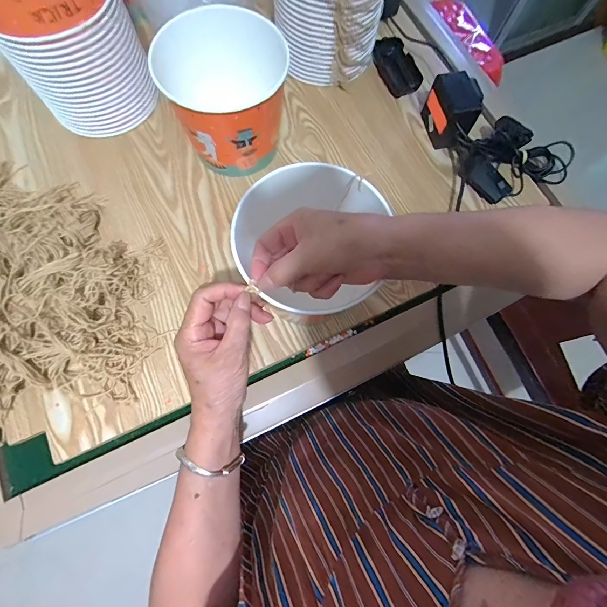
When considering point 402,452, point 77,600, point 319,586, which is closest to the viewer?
point 319,586

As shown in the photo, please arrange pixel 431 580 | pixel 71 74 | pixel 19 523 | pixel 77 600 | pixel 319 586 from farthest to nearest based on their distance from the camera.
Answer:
1. pixel 77 600
2. pixel 71 74
3. pixel 19 523
4. pixel 319 586
5. pixel 431 580

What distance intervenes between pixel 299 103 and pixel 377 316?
1.251ft

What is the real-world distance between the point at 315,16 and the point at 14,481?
71.4 cm

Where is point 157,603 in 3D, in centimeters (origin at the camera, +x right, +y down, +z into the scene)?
(-13.0, 26.6, 28.6)

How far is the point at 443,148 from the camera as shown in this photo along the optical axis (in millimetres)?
518

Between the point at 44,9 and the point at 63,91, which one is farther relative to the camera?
the point at 63,91

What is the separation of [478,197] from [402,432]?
0.373 metres

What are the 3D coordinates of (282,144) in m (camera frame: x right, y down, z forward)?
(-0.033, -0.254, 0.515)

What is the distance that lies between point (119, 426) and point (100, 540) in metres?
1.031

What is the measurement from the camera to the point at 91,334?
15.51 inches

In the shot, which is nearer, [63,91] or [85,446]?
[85,446]

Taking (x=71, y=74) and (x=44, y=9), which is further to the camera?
(x=71, y=74)

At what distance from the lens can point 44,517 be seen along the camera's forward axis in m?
0.370

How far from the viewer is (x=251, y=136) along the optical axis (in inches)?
16.44

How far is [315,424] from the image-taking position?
0.436 meters

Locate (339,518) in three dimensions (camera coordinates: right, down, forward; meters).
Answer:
(0.031, 0.186, 0.280)

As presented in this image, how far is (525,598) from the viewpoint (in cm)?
17.2

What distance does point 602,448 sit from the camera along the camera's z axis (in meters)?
0.220

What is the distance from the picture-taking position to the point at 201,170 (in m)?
0.492

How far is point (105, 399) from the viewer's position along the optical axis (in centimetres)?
39.3

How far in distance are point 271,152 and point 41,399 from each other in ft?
1.472

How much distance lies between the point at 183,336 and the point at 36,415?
258mm
